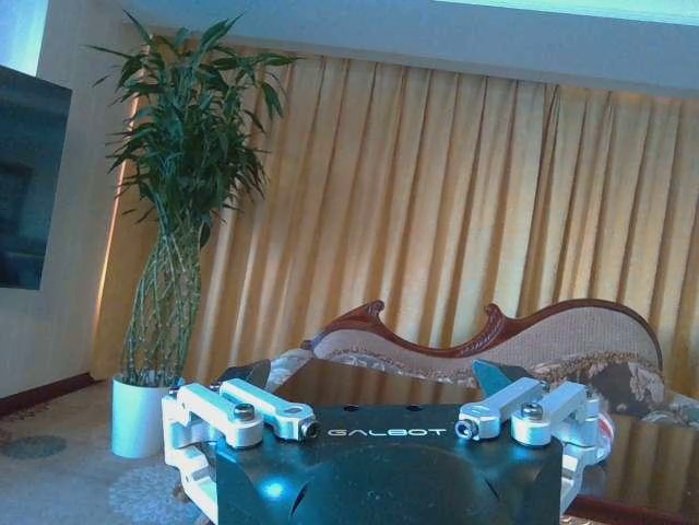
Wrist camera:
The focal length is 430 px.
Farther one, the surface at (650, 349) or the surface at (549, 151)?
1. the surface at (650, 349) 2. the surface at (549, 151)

2. the surface at (549, 151)

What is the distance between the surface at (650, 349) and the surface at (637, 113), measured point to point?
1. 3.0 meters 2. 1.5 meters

2. 1.5 meters

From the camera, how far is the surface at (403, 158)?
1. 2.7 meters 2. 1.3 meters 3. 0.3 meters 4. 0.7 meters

1. 2.7 meters

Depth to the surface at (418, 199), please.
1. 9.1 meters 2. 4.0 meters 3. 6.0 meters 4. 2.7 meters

4. 2.7 meters

